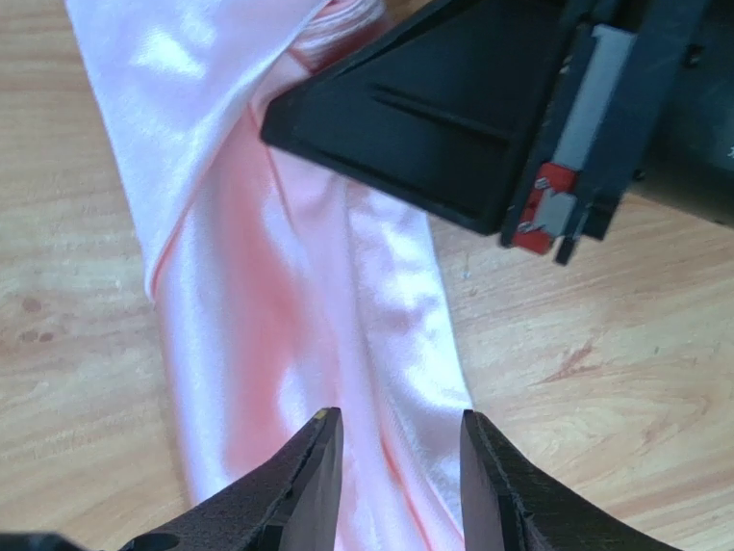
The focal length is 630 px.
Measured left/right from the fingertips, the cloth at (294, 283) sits 1.5 inches to the left.
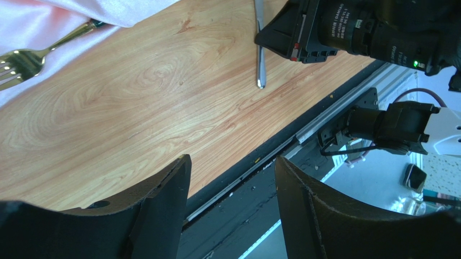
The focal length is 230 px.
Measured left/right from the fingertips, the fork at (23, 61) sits 7.2 inches to the left.
